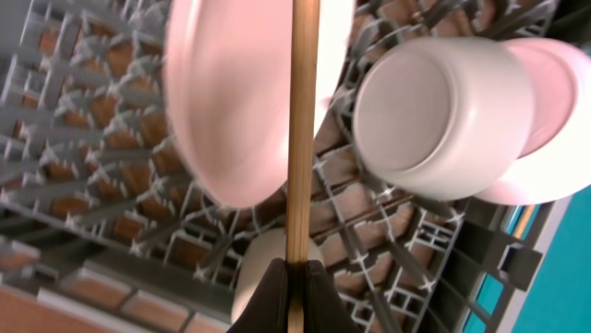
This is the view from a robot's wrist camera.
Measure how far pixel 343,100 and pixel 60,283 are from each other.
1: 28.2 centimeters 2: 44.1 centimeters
1
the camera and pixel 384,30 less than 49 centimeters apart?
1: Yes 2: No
1
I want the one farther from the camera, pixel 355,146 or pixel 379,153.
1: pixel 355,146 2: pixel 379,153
1
